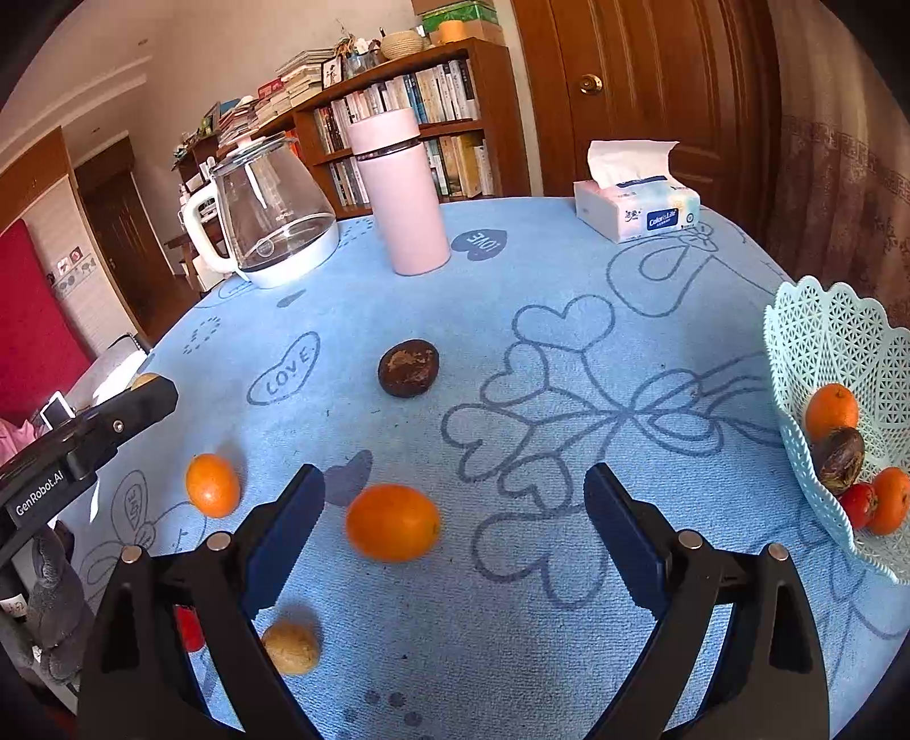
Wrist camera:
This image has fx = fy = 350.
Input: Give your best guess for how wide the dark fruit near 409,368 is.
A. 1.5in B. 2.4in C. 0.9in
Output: A
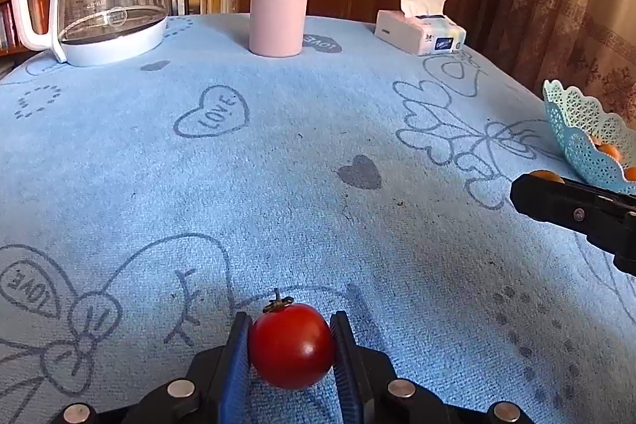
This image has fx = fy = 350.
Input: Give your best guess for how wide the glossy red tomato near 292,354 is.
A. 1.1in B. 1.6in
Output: A
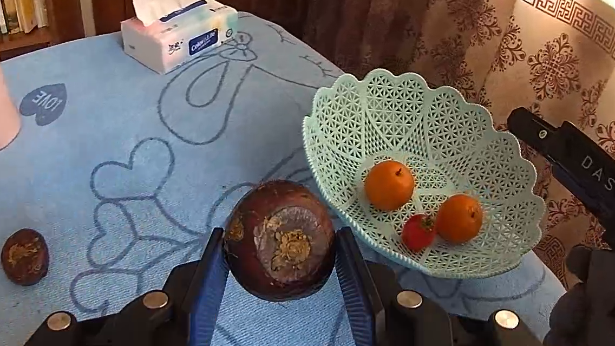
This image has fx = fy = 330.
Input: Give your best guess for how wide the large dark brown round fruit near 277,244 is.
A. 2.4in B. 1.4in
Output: B
